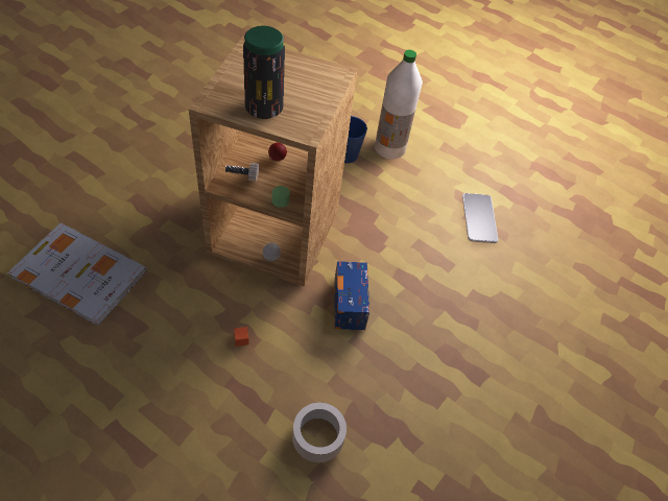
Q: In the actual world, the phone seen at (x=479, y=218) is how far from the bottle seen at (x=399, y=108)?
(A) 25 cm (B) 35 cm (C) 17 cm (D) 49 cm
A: B
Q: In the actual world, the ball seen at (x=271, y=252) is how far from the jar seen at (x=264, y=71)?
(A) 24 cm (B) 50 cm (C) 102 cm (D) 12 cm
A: B
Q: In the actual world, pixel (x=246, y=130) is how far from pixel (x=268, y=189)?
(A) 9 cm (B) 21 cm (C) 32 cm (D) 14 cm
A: B
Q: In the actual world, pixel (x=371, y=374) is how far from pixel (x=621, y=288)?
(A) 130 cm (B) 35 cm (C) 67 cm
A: C
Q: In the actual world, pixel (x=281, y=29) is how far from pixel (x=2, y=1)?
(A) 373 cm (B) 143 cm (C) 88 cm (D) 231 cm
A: C
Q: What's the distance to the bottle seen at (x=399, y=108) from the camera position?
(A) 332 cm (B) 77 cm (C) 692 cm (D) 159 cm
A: D
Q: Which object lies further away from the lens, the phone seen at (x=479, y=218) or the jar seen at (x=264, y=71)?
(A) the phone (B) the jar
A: A
